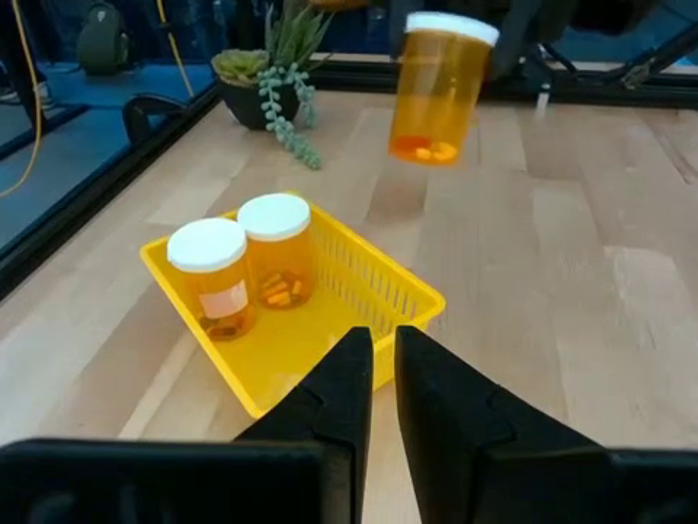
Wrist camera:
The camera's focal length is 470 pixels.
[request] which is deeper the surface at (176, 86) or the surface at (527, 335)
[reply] The surface at (176, 86).
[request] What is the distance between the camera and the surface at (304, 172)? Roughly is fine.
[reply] Around 47 centimeters.
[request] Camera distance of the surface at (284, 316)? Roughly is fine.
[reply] Around 31 centimeters.
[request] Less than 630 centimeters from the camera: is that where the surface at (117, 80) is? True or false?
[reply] True.
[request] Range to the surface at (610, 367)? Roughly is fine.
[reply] Around 28 centimeters.
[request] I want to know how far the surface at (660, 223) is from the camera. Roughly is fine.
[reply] Around 40 centimeters.
